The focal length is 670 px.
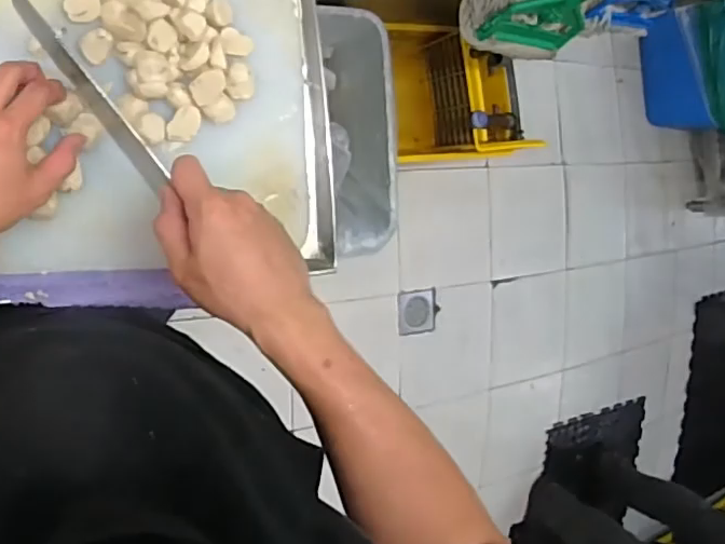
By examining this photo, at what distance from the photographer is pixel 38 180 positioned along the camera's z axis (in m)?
0.447

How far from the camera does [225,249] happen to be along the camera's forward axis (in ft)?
1.428

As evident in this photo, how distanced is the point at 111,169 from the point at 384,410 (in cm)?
29.3

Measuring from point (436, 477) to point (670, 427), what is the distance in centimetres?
228.0

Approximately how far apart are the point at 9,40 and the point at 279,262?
0.291 m

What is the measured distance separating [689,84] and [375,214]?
143.5 cm

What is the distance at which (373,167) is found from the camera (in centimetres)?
111.9

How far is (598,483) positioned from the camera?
214.6 cm

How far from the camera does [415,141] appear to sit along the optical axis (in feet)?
5.041

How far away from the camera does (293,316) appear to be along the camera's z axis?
44.8 centimetres

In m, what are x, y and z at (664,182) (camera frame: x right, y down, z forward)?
(1.124, -0.289, 2.210)

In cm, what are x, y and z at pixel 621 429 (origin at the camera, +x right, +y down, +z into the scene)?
(97.7, 54.5, 223.0)

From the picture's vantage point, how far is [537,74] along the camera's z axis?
6.180ft

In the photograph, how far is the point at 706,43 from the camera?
5.938ft

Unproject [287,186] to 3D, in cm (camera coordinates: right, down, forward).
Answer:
(-6.7, -7.6, 59.3)

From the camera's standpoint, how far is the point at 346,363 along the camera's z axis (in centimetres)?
45.8

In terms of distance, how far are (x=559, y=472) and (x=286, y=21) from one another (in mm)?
1879
